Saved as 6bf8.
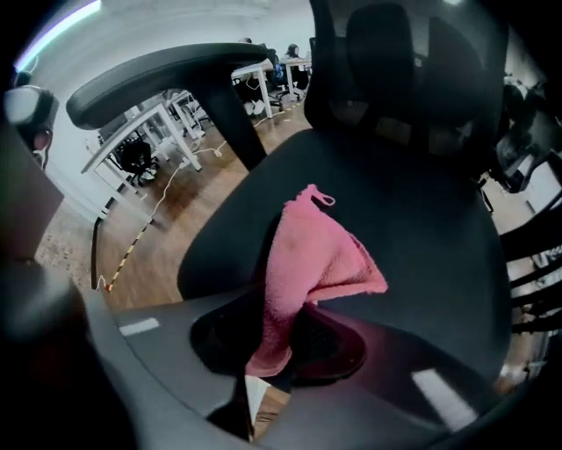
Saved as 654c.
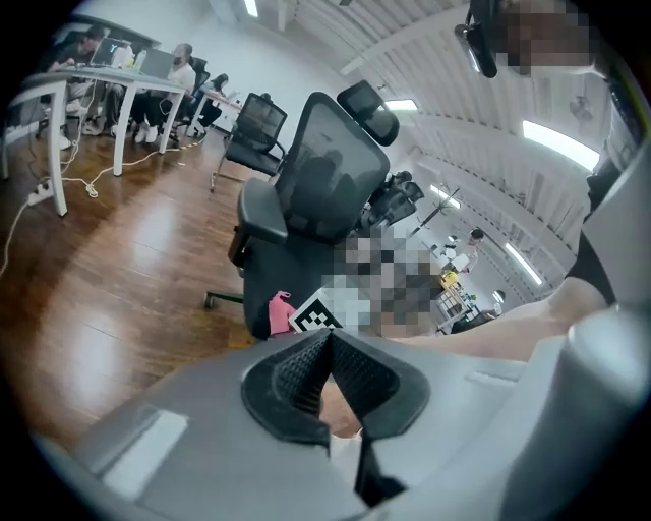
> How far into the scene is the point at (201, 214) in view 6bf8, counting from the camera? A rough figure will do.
Its depth is about 85 centimeters.
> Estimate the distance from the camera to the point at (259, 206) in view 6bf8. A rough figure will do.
Close to 16 centimeters.
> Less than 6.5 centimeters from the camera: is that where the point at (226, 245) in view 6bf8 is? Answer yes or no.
no
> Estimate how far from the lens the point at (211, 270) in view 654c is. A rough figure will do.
Approximately 73 centimeters.
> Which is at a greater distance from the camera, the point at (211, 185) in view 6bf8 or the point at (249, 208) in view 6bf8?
It's the point at (211, 185) in view 6bf8.
